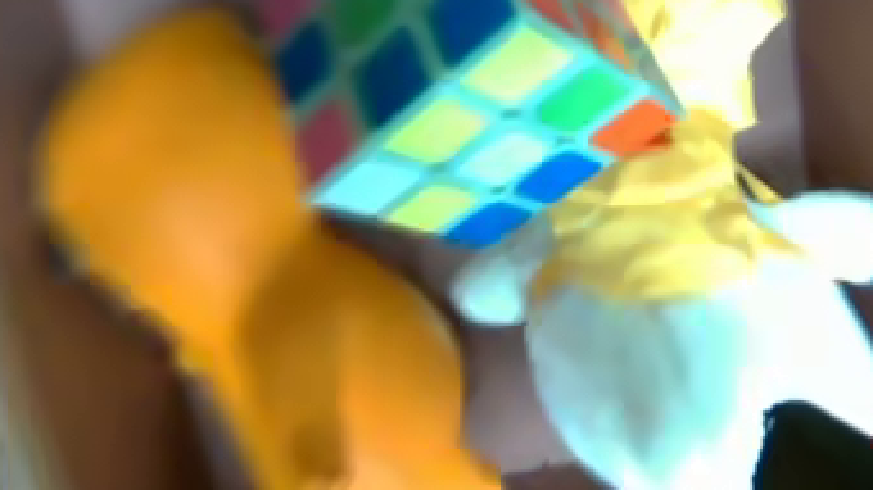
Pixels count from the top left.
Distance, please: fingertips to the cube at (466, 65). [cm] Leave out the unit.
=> 6.2
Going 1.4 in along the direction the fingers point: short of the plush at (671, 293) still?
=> yes
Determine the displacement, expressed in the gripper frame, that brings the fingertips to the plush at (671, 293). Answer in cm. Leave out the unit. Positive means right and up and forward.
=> [6.0, -3.3, 6.8]
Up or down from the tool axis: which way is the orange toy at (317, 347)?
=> down
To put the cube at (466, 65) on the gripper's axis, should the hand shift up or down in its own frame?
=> up
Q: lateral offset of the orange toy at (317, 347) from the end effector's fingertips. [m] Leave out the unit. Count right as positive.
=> -0.013
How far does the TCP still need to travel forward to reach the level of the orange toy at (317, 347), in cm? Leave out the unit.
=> 6.8
